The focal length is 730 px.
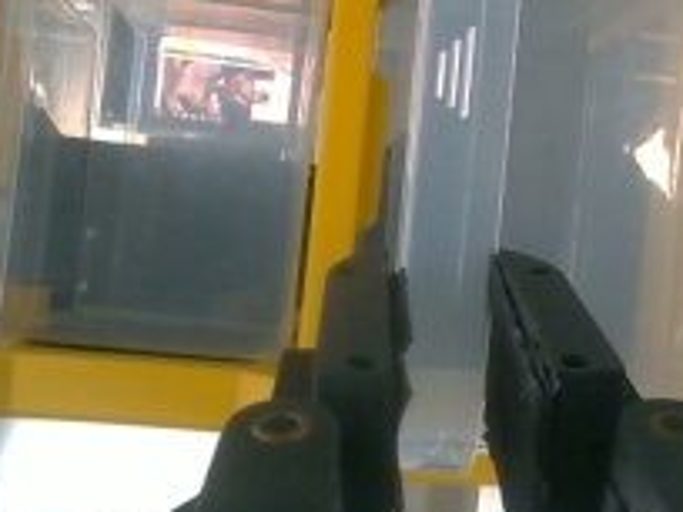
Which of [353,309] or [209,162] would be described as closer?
[353,309]

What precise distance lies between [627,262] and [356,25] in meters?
0.097

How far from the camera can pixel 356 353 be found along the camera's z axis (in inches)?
2.97

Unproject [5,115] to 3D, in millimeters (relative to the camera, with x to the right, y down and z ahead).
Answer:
(-83, -35, 183)

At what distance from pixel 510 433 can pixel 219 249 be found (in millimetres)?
128

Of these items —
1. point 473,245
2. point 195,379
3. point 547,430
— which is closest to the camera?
point 547,430

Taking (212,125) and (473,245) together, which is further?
(212,125)

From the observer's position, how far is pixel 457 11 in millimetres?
96

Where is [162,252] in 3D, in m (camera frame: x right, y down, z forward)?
(-0.048, -0.001, 0.198)

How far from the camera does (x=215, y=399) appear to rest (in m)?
0.185

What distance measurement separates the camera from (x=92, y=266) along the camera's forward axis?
197 millimetres

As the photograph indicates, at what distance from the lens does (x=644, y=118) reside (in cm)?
19.8

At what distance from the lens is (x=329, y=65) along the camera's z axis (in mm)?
187

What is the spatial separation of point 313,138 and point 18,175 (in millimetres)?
75

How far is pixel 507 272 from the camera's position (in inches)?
3.70

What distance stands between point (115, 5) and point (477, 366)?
6.15 inches

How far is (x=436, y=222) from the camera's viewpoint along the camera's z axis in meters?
0.096

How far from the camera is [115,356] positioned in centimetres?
18.3

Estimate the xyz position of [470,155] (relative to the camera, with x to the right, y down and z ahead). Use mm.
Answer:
(17, -13, 96)

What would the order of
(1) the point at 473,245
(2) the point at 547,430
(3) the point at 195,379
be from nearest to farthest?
(2) the point at 547,430, (1) the point at 473,245, (3) the point at 195,379

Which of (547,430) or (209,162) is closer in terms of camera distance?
(547,430)

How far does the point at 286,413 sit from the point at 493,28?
0.059 m
